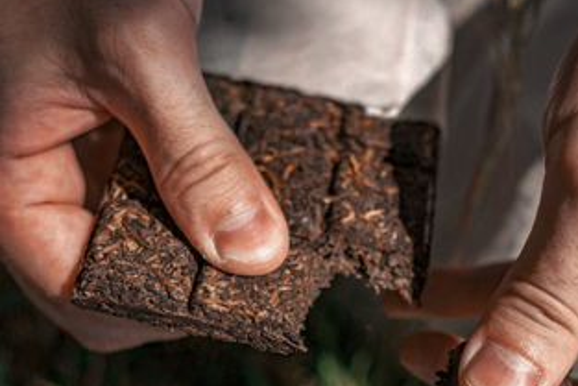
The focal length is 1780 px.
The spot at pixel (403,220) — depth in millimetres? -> 451
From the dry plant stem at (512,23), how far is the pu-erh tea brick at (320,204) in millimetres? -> 92
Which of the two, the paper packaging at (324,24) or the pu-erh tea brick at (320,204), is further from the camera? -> paper packaging
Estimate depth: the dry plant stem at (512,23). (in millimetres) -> 505
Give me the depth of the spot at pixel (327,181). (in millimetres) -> 460
